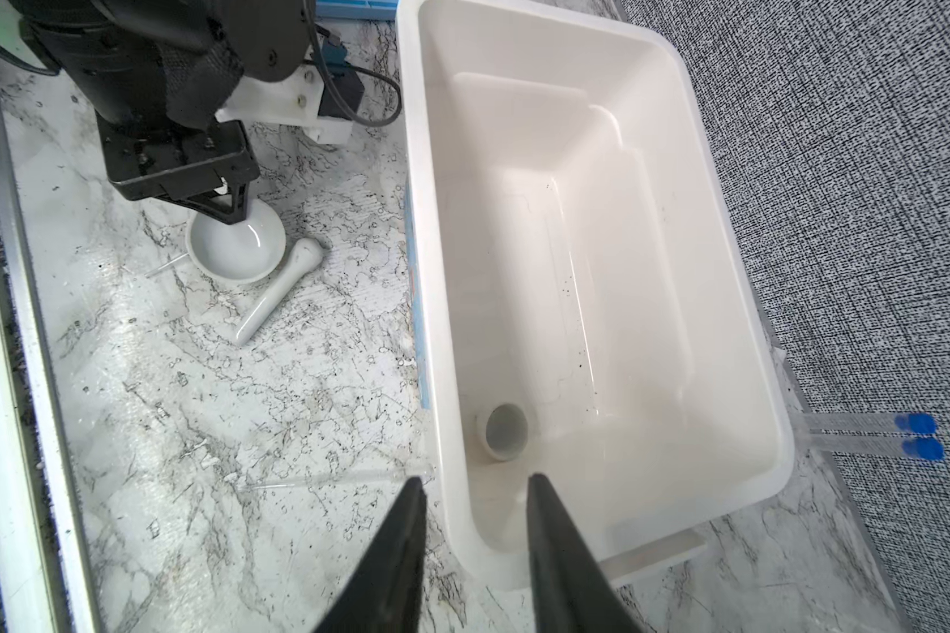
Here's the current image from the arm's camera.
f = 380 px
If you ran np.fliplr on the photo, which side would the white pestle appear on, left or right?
right
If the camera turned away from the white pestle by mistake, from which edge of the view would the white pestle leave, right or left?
left
